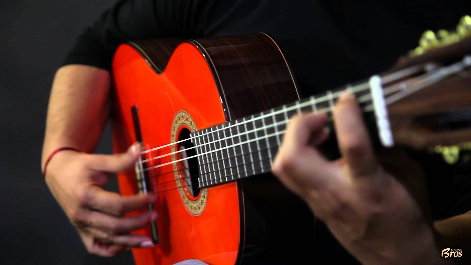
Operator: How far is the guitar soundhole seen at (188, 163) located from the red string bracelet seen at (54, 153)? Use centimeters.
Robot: Just about 25.8 cm.
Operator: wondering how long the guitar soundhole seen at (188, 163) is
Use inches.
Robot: I'd put the guitar soundhole seen at (188, 163) at 3.3 in.
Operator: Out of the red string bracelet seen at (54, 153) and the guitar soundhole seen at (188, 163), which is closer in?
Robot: The guitar soundhole is in front.
